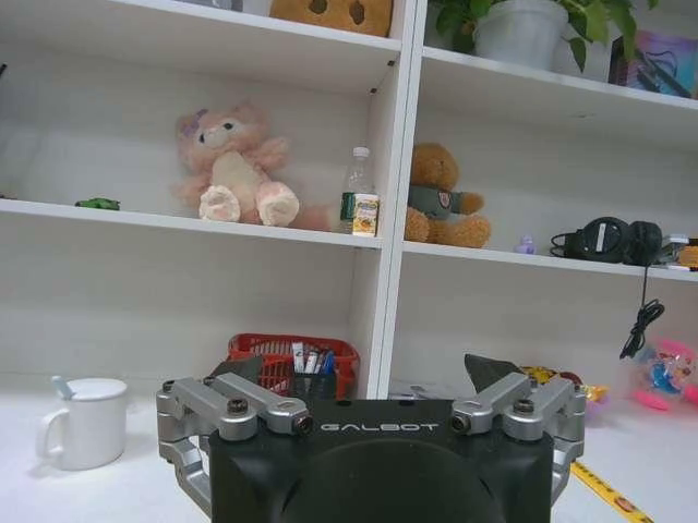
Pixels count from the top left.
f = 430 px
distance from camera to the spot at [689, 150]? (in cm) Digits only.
110.5

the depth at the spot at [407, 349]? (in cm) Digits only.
102.3

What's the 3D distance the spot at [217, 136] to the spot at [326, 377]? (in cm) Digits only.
50.0

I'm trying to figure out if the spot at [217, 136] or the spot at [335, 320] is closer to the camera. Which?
spot at [217, 136]

